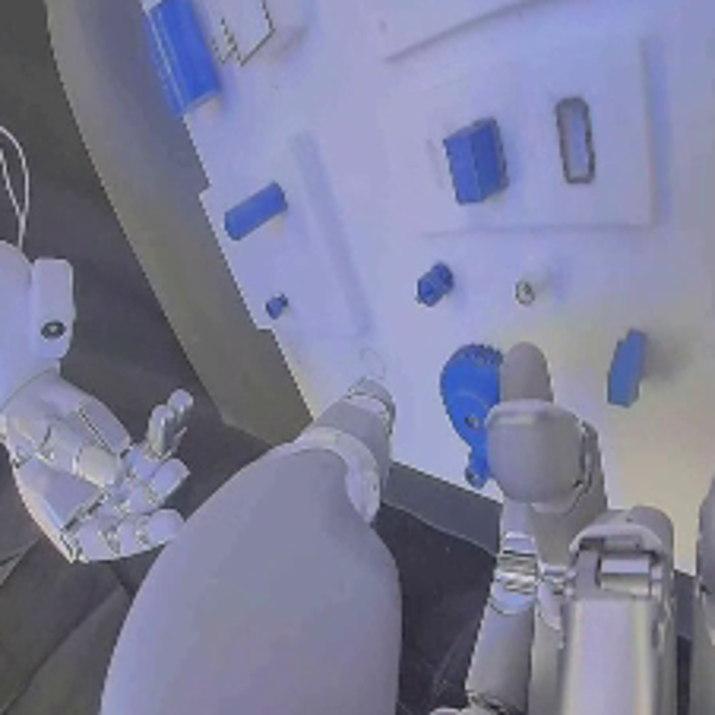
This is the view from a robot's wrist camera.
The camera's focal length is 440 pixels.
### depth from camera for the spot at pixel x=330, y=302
0.290 metres

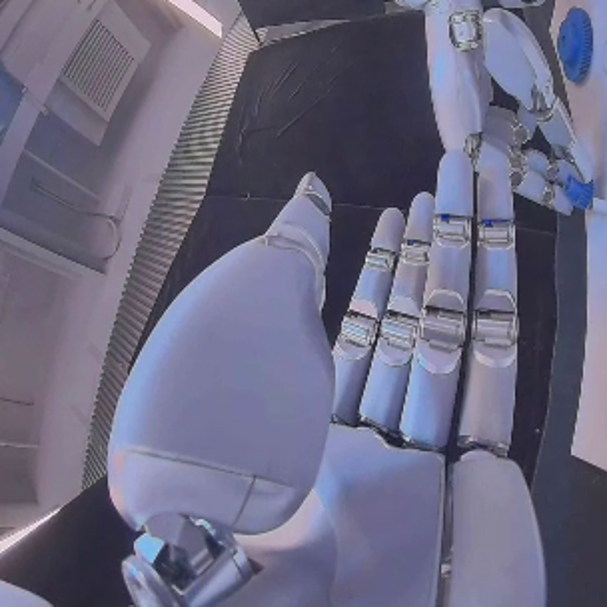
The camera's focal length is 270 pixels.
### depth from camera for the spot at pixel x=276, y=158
1.012 metres

